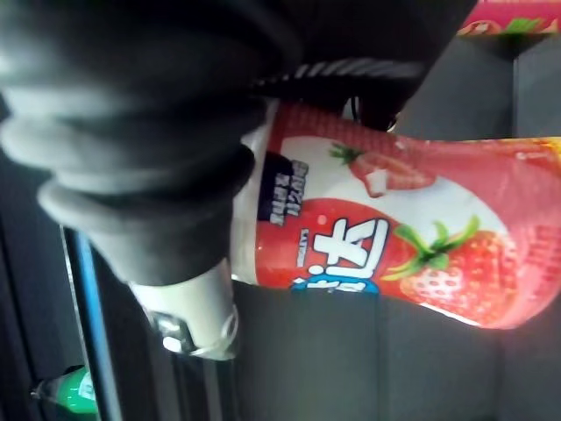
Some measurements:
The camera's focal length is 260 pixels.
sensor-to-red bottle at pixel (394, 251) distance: 7.8 centimeters.
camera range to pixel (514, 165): 7.5 centimeters.
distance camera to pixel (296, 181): 7.5 centimeters.
